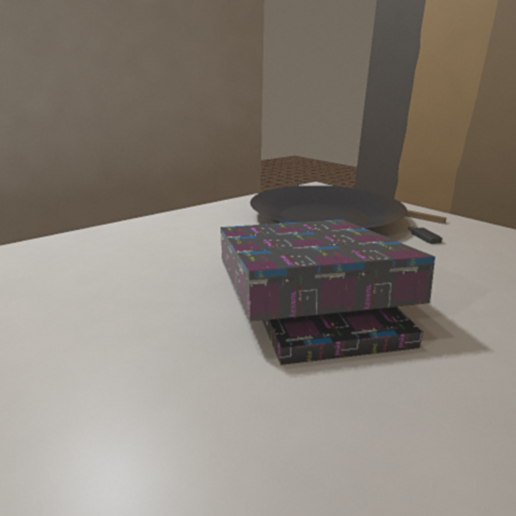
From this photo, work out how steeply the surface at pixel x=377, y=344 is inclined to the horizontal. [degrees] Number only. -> 90
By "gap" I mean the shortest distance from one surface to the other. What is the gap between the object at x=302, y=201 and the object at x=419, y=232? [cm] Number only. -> 1.7
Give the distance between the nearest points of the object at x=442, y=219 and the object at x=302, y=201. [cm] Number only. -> 1.5
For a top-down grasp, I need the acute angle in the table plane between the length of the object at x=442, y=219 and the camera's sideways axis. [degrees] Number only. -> 40
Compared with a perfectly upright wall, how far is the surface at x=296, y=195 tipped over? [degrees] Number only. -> 65
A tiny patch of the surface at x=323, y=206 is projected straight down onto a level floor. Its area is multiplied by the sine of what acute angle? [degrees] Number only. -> 88
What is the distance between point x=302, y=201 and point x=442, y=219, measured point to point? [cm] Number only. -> 21.0
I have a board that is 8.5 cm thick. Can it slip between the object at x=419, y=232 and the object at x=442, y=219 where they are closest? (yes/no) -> no
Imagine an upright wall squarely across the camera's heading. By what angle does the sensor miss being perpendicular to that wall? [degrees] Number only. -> 66
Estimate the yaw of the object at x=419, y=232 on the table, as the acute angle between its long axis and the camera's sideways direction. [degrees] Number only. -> 75
